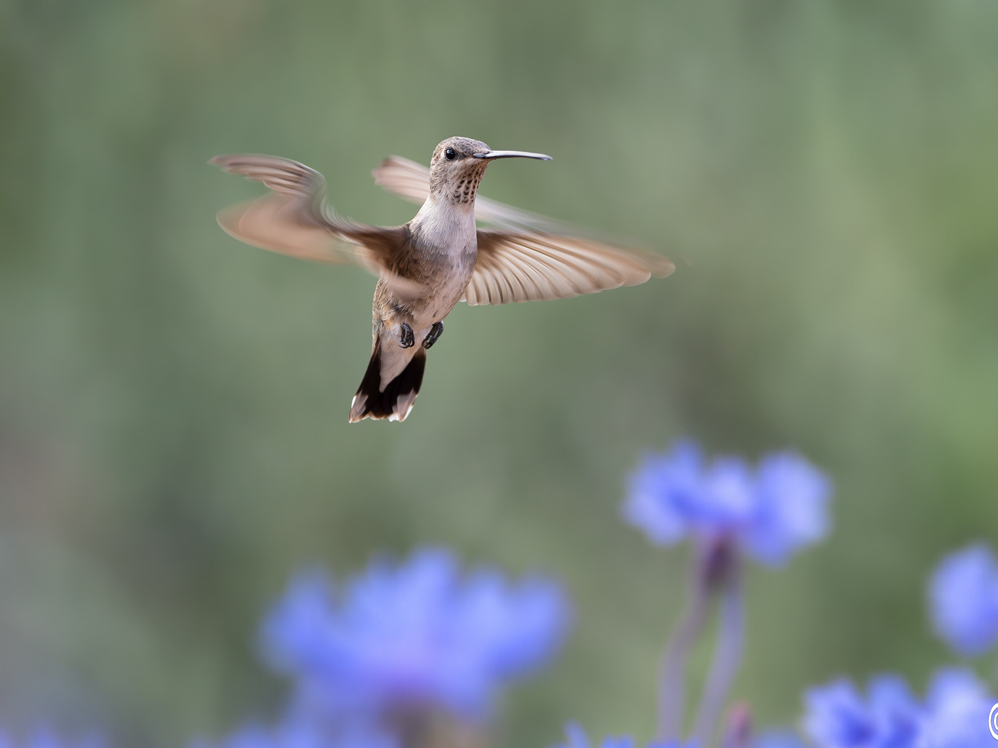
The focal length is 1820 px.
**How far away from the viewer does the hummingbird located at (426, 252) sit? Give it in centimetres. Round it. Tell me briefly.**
Maybe 45 centimeters.

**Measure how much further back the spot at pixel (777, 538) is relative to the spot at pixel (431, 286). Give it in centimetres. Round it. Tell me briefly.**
15 centimeters, approximately.

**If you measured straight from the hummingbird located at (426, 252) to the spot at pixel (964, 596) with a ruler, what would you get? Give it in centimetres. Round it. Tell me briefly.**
22 centimeters or so.

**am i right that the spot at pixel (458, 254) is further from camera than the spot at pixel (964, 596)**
No.

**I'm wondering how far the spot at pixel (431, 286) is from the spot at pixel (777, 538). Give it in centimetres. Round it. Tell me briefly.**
About 19 centimeters apart.

